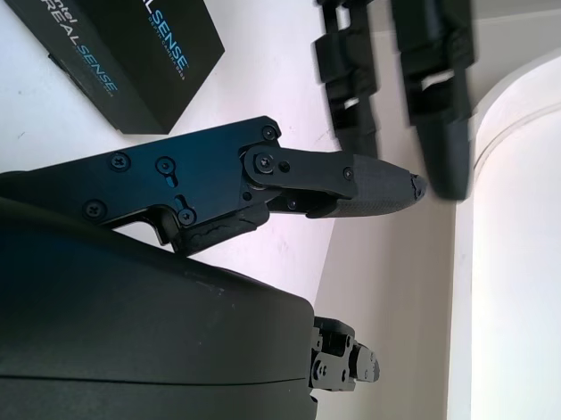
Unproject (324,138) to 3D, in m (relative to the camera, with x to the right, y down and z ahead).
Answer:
(0.086, -0.140, 0.687)

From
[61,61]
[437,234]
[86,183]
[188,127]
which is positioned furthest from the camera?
[437,234]

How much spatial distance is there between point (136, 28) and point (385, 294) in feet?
2.231

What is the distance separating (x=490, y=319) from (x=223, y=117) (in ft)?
2.230

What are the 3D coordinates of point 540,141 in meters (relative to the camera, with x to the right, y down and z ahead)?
(0.686, -0.182, 0.902)

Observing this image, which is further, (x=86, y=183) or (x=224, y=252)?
(x=224, y=252)

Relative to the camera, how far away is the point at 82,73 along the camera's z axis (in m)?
0.203

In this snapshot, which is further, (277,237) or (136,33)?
(277,237)

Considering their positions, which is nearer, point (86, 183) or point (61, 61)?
point (86, 183)

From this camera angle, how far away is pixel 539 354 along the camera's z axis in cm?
65.6

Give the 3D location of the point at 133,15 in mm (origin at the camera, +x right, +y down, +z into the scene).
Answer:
(-86, -114, 206)

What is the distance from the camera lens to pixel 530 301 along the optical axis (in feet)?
2.317

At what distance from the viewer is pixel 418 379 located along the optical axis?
648mm

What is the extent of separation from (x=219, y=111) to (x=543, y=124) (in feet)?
3.192

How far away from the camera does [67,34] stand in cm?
18.2

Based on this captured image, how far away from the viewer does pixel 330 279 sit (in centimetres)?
77.5

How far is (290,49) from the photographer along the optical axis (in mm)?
506

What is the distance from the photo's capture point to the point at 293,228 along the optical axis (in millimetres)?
595

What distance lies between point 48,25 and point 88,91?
0.042m

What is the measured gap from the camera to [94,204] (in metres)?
0.072

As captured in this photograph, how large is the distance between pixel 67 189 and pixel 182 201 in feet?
0.074

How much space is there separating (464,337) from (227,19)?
0.544m

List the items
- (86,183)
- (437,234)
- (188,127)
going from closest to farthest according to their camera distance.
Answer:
(86,183), (188,127), (437,234)
